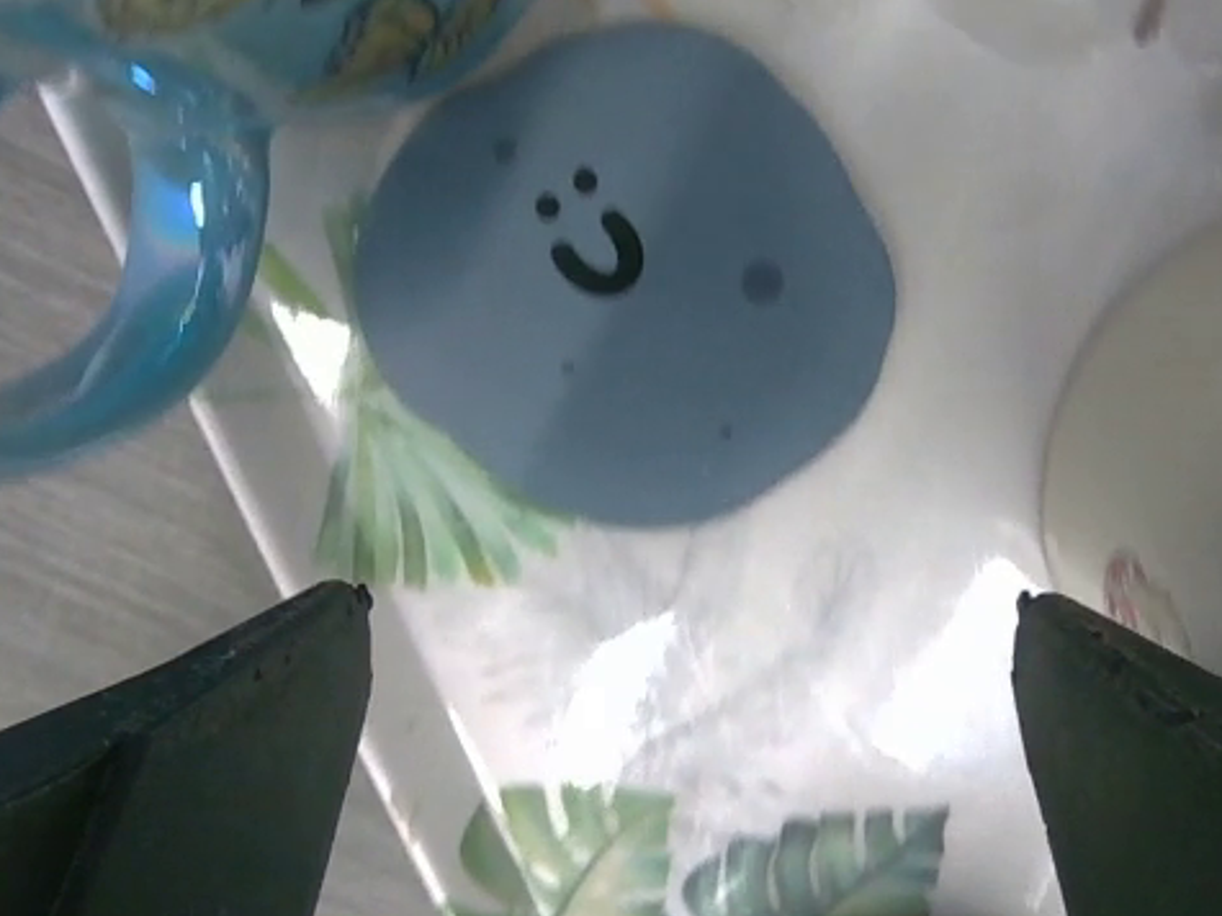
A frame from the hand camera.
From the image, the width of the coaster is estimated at eighty-five millimetres.
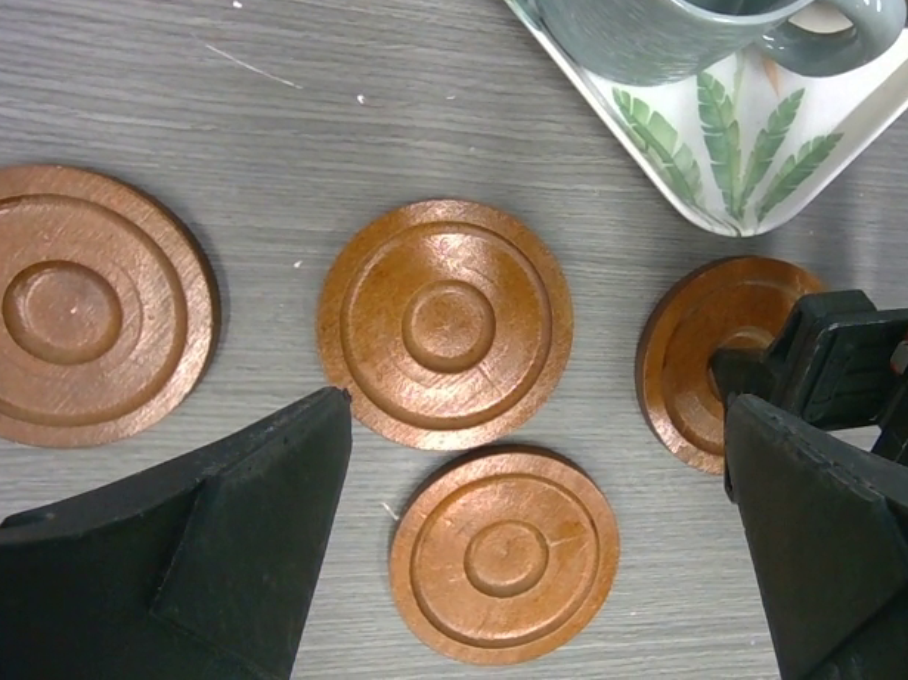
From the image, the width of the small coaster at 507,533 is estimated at one hundred nine millimetres.
